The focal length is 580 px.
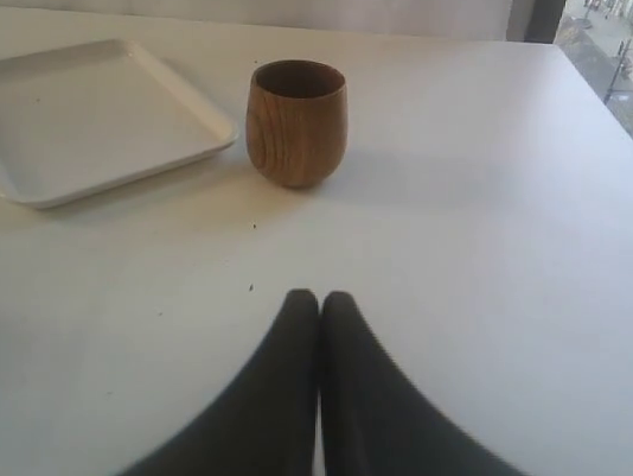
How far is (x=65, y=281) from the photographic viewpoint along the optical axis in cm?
35.4

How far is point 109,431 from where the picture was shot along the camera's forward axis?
28.3 centimetres

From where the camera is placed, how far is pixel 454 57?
662 mm

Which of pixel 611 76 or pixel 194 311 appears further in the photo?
pixel 611 76

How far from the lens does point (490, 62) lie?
659 millimetres

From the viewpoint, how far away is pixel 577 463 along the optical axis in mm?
285

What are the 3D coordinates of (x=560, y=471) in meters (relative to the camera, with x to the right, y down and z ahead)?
(0.112, 0.107, 0.282)

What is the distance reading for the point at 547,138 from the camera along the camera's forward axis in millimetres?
529

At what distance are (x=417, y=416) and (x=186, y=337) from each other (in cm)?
26.7

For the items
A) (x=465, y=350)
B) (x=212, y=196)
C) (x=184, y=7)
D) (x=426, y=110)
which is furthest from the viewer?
(x=184, y=7)

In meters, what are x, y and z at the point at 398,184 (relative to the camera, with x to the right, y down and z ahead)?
(0.065, -0.042, 0.455)

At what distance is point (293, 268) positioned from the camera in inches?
14.76

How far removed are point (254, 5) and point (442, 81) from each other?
0.256m

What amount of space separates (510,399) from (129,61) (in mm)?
481

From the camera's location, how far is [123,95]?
53.0 cm

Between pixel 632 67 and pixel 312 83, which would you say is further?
pixel 632 67

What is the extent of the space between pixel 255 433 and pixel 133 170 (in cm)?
37.9
